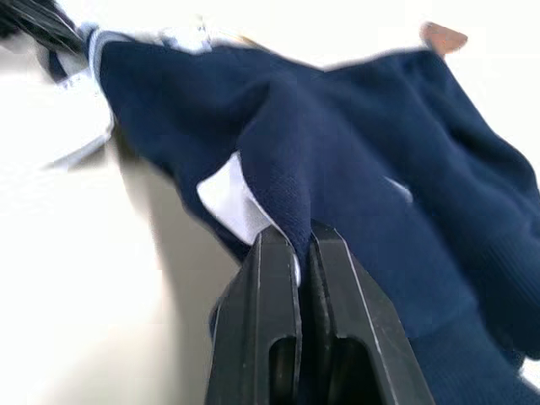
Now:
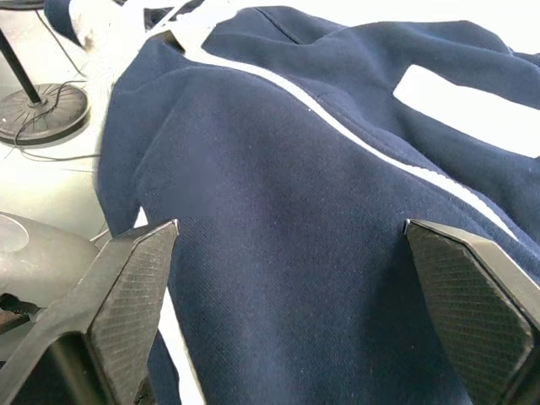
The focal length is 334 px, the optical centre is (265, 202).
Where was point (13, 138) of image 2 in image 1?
out of view
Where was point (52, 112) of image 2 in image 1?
out of view
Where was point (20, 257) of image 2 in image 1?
out of view
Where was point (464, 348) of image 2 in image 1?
on the gripper
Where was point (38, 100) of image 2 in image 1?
out of view
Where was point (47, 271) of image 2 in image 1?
out of view
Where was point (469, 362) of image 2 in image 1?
on the gripper
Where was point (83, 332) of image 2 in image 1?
on the gripper
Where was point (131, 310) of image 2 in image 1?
on the gripper
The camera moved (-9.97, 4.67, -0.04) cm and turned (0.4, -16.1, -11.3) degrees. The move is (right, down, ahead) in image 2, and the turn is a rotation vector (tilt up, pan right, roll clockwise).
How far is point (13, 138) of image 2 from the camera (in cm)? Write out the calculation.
Match in image 1: out of view, so can't triangulate
Depth by eye ≈ 91.3 cm
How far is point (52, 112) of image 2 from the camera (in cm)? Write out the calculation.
Match in image 1: out of view, so can't triangulate
Depth by eye ≈ 95.3 cm
